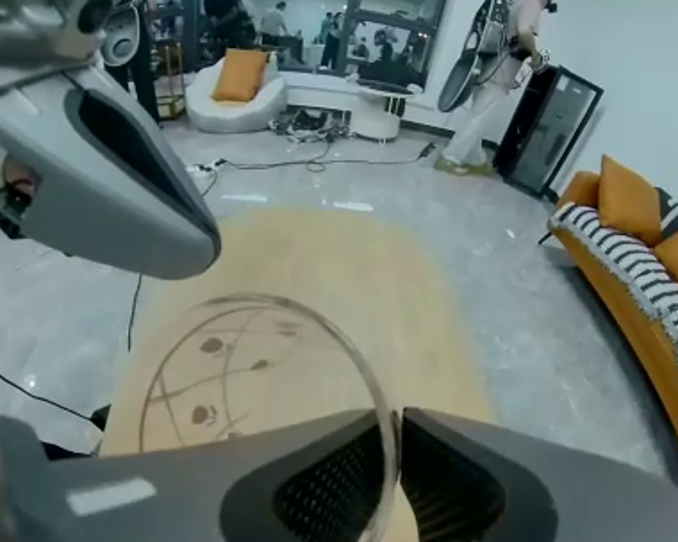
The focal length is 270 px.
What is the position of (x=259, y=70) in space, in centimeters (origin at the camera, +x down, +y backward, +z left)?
(-171.4, -205.9, 75.1)

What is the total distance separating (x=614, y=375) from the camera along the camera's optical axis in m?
0.712

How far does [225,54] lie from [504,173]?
2706 mm

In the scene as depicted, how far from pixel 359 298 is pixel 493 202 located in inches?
66.09

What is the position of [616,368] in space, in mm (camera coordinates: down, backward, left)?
(425, -733, -1157)

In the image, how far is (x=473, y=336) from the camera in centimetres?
87.6

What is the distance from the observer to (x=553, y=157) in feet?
5.242

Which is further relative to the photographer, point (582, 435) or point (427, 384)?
point (582, 435)

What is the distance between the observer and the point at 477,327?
0.903 metres

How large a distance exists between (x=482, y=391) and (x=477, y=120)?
1.925 meters

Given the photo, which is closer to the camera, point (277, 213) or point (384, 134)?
point (277, 213)

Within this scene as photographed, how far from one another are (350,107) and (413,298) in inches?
103.08

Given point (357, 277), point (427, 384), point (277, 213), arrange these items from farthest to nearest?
1. point (277, 213)
2. point (357, 277)
3. point (427, 384)

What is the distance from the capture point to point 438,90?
2257mm

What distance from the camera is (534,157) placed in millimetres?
1700

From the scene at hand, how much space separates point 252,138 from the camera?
1991 millimetres

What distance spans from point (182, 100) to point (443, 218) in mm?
2641

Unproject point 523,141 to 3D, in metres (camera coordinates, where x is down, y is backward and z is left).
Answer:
(-1.061, -1.705, -1.420)

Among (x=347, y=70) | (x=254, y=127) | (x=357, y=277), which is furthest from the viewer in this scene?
(x=347, y=70)

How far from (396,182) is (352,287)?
141.7 cm

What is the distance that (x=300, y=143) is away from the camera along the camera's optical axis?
196.3 centimetres

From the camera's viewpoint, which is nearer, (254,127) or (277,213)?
(277,213)

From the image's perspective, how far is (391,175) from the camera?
173.2cm
